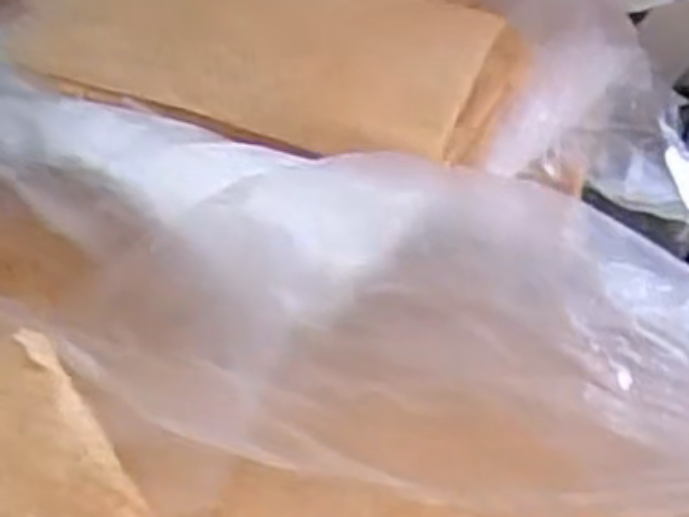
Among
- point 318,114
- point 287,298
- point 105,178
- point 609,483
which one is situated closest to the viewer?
point 609,483

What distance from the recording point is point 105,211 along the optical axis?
2.081ft

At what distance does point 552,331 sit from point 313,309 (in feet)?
0.362

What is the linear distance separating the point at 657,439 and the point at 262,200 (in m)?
0.220

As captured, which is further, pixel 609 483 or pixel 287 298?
pixel 287 298

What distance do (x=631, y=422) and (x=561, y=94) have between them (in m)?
0.287

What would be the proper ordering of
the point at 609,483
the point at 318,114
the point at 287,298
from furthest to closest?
the point at 318,114 → the point at 287,298 → the point at 609,483

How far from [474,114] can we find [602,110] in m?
0.104

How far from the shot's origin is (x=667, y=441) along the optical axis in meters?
0.509

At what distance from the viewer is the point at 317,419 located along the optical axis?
1.791ft

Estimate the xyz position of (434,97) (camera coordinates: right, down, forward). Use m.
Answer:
(0.054, -0.097, 0.726)

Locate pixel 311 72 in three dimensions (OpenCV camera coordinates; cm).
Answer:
(-2.0, -11.3, 72.9)

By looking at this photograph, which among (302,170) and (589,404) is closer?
(589,404)

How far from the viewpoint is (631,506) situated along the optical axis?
0.518 metres

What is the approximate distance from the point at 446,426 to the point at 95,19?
0.368m

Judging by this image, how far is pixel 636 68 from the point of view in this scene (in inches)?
31.77

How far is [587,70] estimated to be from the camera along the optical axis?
784 mm

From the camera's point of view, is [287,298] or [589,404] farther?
[287,298]

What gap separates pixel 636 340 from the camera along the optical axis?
540 millimetres

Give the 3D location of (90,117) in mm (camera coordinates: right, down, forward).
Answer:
(-141, -78, 665)

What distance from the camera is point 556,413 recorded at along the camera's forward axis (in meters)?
0.518

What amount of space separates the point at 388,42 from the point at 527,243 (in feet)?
0.726

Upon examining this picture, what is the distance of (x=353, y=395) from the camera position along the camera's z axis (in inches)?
21.28
